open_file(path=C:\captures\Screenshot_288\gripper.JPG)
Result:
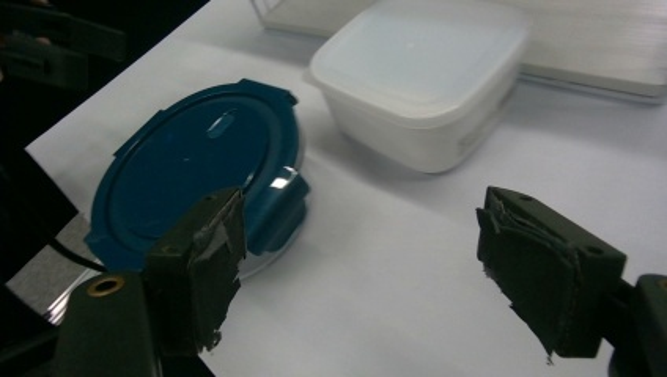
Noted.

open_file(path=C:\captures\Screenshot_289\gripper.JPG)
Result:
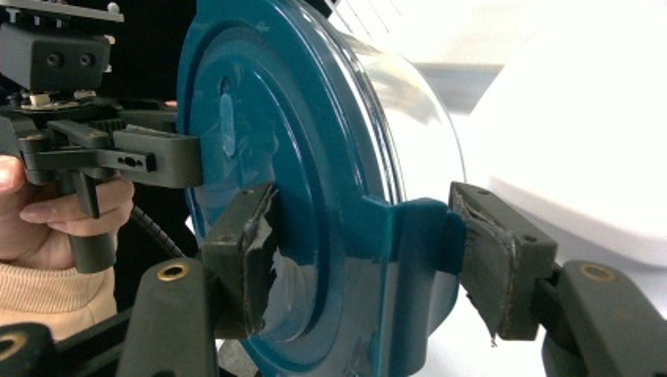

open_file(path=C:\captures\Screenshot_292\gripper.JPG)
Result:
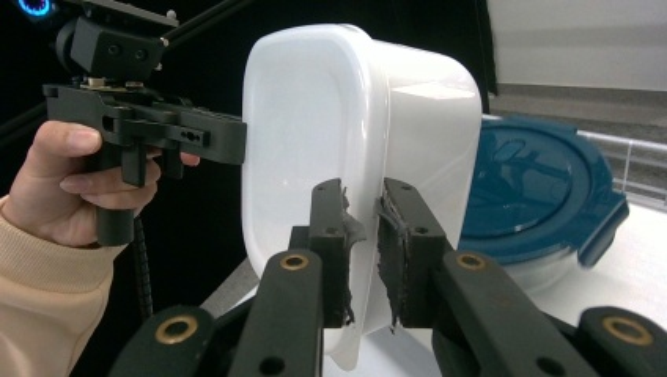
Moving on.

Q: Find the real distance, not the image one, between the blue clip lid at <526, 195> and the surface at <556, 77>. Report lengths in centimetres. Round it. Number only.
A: 173
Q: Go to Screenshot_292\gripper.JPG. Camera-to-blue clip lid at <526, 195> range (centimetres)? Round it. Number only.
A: 22
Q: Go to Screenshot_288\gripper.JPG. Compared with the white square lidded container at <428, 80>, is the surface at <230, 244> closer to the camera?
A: Yes
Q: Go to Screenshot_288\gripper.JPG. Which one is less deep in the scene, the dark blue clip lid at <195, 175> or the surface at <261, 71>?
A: dark blue clip lid at <195, 175>
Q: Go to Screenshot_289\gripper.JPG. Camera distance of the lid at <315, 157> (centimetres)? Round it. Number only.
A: 8
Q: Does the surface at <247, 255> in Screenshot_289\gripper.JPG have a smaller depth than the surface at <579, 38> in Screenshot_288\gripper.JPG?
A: Yes
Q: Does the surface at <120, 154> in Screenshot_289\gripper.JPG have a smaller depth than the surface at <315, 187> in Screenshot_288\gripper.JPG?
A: Yes
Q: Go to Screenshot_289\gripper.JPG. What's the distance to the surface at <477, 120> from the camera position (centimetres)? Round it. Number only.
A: 21
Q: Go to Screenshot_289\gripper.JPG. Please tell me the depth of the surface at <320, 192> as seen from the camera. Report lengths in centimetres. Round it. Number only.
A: 9
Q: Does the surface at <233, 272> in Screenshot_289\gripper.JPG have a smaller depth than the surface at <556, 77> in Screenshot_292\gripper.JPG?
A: Yes
